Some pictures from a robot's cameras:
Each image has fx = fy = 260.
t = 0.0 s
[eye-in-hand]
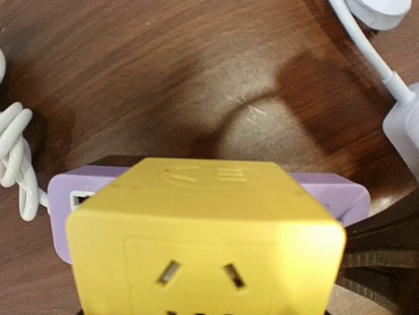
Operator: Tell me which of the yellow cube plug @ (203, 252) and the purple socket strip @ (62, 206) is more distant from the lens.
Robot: purple socket strip
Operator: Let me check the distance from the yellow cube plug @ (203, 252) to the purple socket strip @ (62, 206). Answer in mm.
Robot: 96
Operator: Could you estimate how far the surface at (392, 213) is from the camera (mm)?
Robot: 82
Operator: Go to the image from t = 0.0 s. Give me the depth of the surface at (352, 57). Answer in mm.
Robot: 131
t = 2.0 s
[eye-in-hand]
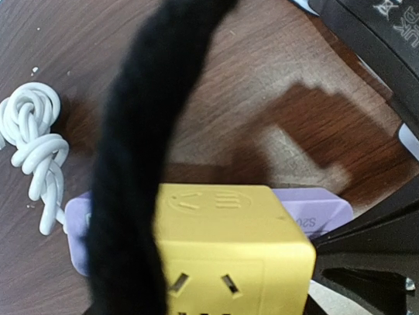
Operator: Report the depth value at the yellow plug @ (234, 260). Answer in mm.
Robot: 63
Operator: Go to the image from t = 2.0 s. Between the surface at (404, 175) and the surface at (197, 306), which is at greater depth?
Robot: surface at (404, 175)
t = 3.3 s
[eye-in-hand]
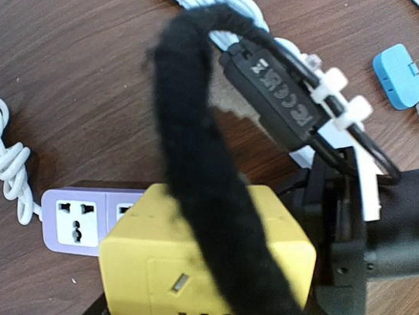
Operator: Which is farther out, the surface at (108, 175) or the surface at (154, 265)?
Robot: surface at (108, 175)
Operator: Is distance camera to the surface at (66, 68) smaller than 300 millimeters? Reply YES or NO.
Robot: YES
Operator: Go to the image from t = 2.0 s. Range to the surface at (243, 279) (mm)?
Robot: 64
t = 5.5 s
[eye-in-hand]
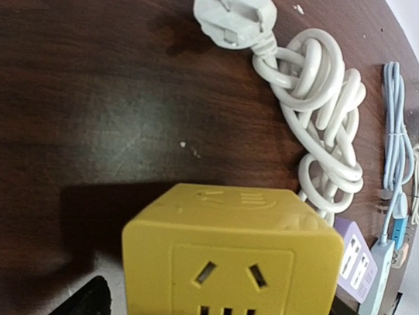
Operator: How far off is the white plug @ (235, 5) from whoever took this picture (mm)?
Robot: 96
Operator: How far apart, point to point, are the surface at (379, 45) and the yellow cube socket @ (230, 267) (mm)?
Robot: 361
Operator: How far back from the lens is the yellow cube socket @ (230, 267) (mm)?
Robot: 60
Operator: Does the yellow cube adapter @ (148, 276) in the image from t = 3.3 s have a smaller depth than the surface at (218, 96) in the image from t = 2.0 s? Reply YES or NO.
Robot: YES
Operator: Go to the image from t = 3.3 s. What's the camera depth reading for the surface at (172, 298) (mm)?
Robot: 64
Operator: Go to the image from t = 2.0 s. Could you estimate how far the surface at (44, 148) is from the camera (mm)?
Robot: 148
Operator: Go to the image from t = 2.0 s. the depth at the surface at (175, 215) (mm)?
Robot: 81
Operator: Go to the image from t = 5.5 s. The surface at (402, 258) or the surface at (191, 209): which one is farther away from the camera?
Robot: surface at (402, 258)
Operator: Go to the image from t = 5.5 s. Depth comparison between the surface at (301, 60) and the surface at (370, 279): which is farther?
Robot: surface at (370, 279)
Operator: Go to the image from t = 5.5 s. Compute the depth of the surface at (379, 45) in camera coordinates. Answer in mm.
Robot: 280
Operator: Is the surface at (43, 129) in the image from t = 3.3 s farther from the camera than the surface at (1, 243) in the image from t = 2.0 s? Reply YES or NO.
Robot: NO
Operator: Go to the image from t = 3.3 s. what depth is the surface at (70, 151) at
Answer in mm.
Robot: 204
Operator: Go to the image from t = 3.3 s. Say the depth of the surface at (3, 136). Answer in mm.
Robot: 199
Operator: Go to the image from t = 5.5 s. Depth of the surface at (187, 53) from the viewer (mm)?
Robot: 120
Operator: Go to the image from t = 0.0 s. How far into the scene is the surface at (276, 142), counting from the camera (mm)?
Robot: 137
